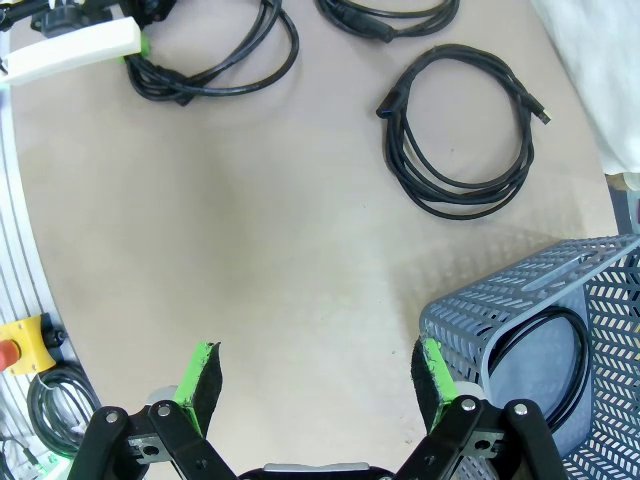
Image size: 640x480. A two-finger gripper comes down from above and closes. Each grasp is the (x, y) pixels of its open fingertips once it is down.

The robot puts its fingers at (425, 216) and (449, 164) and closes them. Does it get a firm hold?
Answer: Yes

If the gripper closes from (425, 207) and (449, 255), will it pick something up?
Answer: No

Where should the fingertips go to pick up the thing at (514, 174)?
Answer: [[489, 166], [512, 211]]

